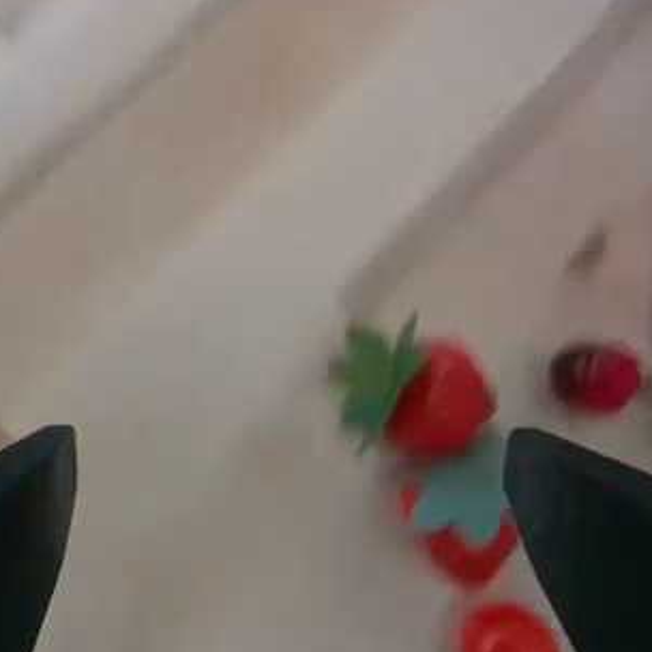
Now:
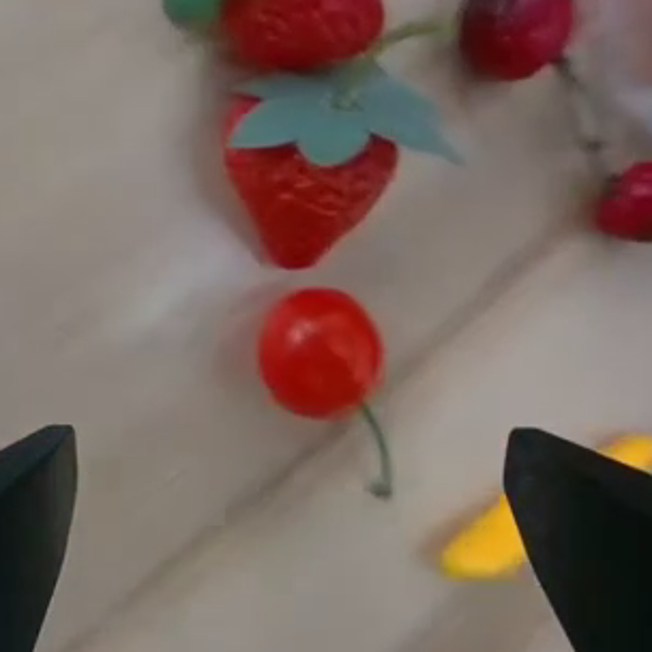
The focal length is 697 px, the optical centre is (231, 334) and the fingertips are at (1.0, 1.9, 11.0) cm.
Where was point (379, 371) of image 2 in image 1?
out of view
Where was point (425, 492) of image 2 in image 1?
out of view
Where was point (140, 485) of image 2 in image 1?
out of view
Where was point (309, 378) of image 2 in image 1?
out of view
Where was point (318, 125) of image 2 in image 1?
[467, 502]
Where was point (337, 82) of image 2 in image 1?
[472, 461]
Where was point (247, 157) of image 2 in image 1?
[424, 532]
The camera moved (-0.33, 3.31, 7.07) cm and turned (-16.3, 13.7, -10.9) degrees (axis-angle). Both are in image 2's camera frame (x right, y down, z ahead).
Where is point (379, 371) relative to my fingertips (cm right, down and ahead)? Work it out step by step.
Same point in image 1: out of view, so can't triangulate
Depth ≈ 15.8 cm
Right of the camera = (x - centre x) × depth / focal length = (379 - 231) × 15.8 / 697 = 3.4 cm
Down from the camera = (y - centre y) × depth / focal length = (371 - 334) × 15.8 / 697 = 0.8 cm
Offset = (right, down, depth) - fingertips = (3.4, 0.8, 15.8) - (1.0, 1.9, 11.0) = (2.4, -1.1, 4.8) cm
Between the fingers? no
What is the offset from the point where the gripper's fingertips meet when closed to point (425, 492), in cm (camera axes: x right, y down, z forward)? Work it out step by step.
Same point in image 1: out of view, so can't triangulate
Depth ≈ 16.6 cm
Right of the camera = (x - centre x) × depth / focal length = (425 - 231) × 16.6 / 697 = 4.6 cm
Down from the camera = (y - centre y) × depth / focal length = (492 - 334) × 16.6 / 697 = 3.8 cm
Offset = (right, down, depth) - fingertips = (4.6, 3.8, 16.6) - (1.0, 1.9, 11.0) = (3.6, 1.9, 5.6) cm
Between the fingers? no
